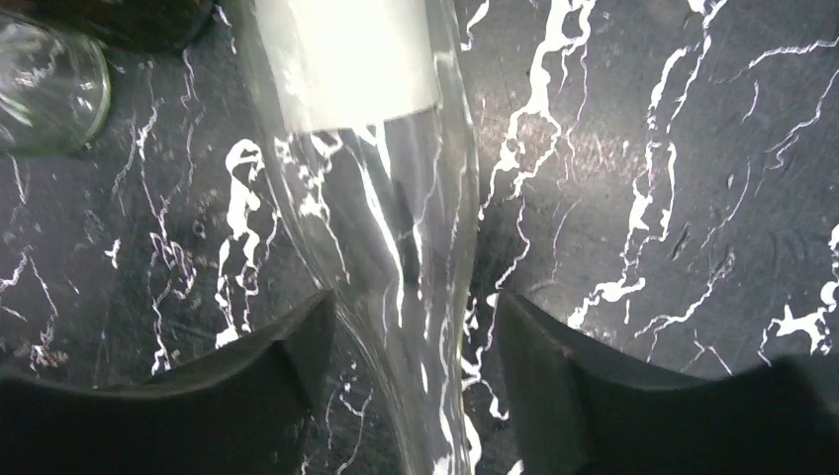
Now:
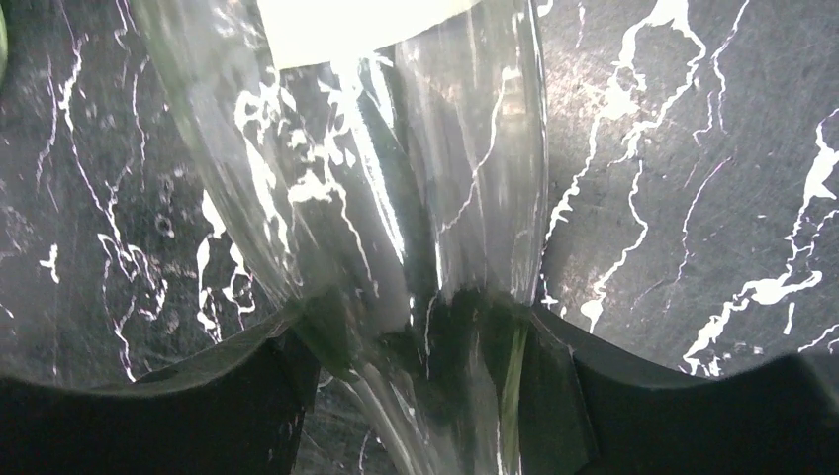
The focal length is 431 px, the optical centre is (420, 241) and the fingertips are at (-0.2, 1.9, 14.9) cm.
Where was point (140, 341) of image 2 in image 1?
[171, 314]
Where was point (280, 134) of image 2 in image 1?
[293, 167]
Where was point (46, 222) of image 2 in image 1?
[114, 223]
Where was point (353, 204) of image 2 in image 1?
[335, 219]
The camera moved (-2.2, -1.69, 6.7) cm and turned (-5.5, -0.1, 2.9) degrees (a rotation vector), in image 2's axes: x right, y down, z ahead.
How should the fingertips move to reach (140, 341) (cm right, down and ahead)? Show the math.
In image 1: (171, 314)
Lens distortion: small
Corrected for the turn = (171, 314) rotated by (5.5, 0.1, -2.9) degrees = (178, 284)
Parallax in y = 284 - 341 = -57 px
Pixels from centre = 284 - 241 = 43 px
Depth = (focal length * move down - pixels from centre * move ahead) / parallax = (431 * (-1.69) - 43 * 6.7) / (-57) = (-728.39 - 288.1) / (-57) = -1016.49 / (-57) = 17.8 cm
Right of the camera ~ -11.7 cm
Down from the camera ~ 4.2 cm
From the fingertips = (right, down, depth) - fingertips = (-11.7, 4.2, 17.8) - (-0.2, 1.9, 14.9) = (-11.5, 2.3, 2.9) cm
Would the fingertips close on that exact spot? no
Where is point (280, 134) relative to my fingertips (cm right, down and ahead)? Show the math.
In image 1: (293, 167)
Lens distortion: small
Corrected for the turn = (293, 167) rotated by (5.5, 0.1, -2.9) degrees = (286, 130)
Parallax in x = 286 - 280 = 6 px, too small to triangulate
Depth ~ 14.5 cm
Right of the camera = (x - centre x) * depth / focal length = (280 - 420) * 14.5 / 431 = -4.7 cm
Down from the camera = (y - centre y) * depth / focal length = (134 - 241) * 14.5 / 431 = -3.6 cm
From the fingertips = (right, down, depth) - fingertips = (-4.7, -3.6, 14.5) - (-0.2, 1.9, 14.9) = (-4.5, -5.5, -0.4) cm
Would the fingertips close on that exact spot? no
